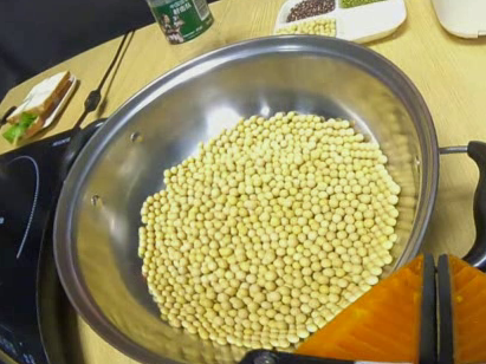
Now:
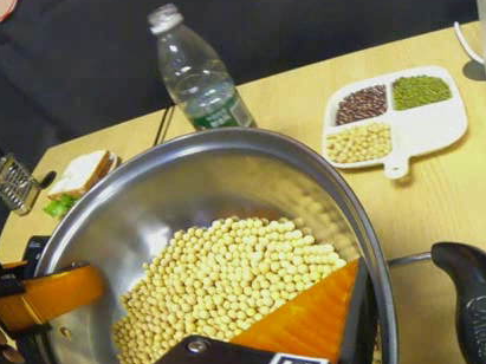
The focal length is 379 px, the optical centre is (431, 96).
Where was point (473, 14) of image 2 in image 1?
out of view
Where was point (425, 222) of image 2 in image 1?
hidden
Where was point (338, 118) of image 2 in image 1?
[289, 18]
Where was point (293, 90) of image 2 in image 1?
[251, 3]
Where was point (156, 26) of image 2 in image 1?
out of view
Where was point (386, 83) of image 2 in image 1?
out of view
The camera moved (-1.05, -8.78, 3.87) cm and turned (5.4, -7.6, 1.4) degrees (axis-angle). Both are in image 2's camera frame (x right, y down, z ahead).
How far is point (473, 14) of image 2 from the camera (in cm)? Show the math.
In image 1: out of view, so can't triangulate
Depth ≈ 67.9 cm
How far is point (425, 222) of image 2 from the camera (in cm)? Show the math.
In image 1: hidden, so can't triangulate
Depth ≈ 29.8 cm
